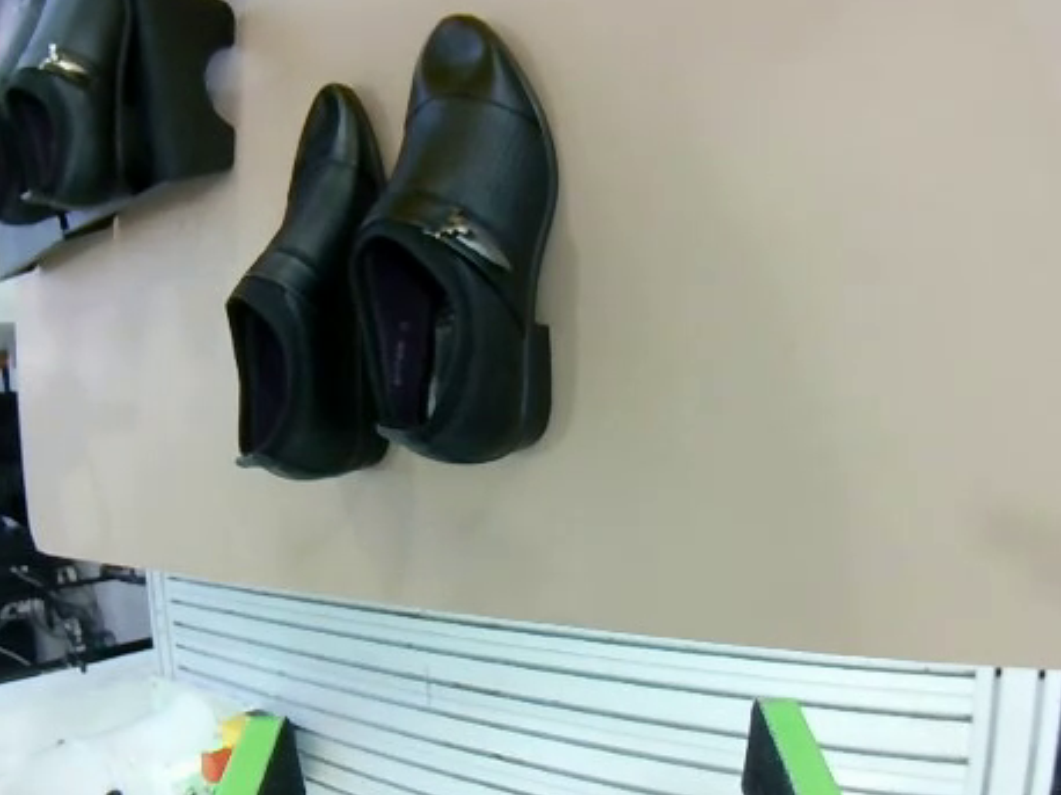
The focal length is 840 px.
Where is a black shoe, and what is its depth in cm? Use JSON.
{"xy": [450, 244], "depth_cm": 41.3}
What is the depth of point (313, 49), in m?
0.577
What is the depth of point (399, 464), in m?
0.563
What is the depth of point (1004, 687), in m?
0.456
